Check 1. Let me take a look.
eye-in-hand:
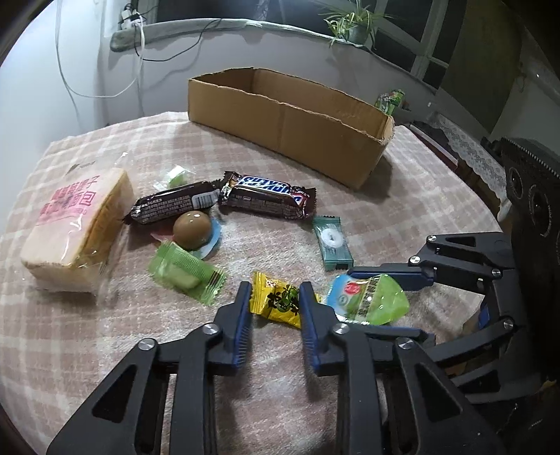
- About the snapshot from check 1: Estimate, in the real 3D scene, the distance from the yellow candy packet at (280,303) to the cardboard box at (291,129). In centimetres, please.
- That's roughly 16.8cm.
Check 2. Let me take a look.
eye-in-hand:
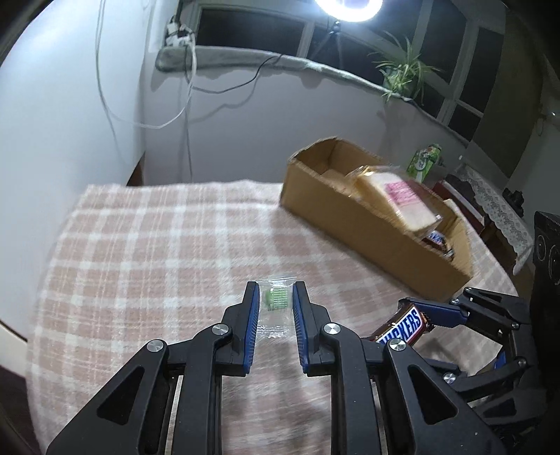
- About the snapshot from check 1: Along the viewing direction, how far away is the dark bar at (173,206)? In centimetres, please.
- Approximately 13.3cm.
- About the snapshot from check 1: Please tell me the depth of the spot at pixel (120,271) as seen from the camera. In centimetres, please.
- Around 11.6cm.
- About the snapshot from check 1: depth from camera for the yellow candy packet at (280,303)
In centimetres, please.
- Somewhere near 11.5cm.
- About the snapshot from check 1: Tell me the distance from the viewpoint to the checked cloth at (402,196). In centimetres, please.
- I'd say 23.5cm.
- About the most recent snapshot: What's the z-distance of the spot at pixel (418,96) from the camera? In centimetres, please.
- About 58.9cm from the camera.
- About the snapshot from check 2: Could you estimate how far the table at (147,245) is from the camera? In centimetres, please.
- About 18.7cm.
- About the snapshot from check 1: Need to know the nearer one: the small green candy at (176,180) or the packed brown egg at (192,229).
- It looks like the packed brown egg is nearer.
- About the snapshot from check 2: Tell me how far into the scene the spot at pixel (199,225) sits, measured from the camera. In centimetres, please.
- Around 22.1cm.
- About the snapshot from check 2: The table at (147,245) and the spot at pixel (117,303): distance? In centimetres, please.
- Around 6.8cm.
